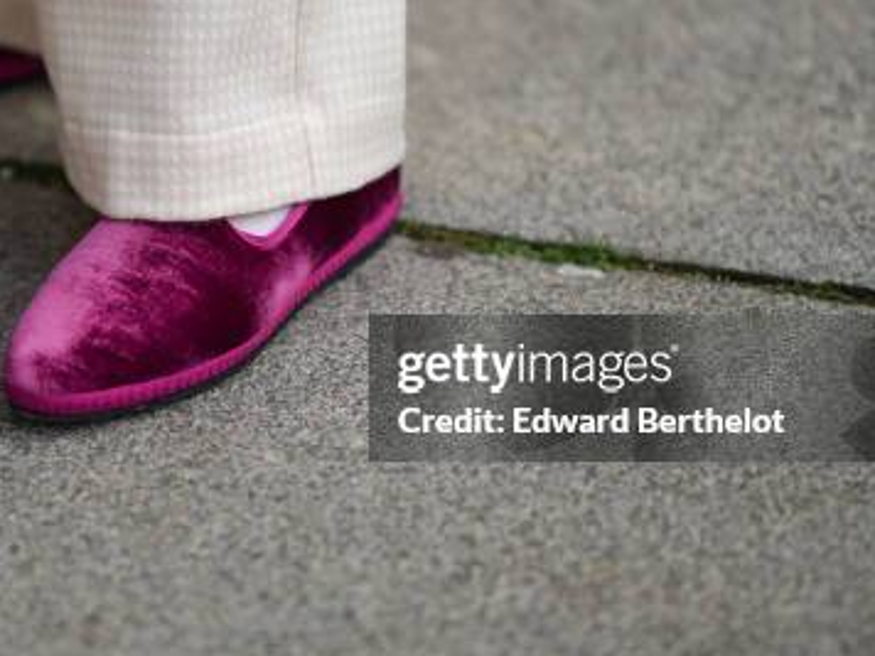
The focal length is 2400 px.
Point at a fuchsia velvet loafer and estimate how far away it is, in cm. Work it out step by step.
Pixel: (178, 303)
Opposite edges: (6, 382), (399, 205)
Size in the image = √((399 − 6)² + (382 − 205)²) = 431 px
True size ≈ 22.5 cm
Distance = focal length × true size ÷ size in the image = 2400 × 22.5 ÷ 431 = 125.3 cm
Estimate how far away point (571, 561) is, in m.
1.16
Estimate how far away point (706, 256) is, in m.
1.35
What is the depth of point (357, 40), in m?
1.26
